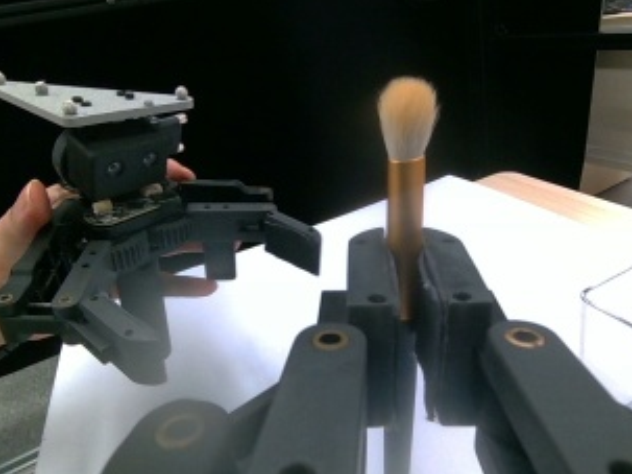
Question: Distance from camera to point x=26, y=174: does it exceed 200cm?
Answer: Nope.

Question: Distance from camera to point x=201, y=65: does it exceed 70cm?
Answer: Yep.

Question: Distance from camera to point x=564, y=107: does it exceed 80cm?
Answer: Yep.

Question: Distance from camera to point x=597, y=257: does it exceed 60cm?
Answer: Nope.

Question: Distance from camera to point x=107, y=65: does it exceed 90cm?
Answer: Yep.

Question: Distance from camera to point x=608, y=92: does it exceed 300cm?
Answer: Nope.

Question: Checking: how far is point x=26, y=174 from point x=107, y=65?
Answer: Around 32.6cm, point to point.

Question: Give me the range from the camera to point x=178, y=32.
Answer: Looks like 113.2cm.

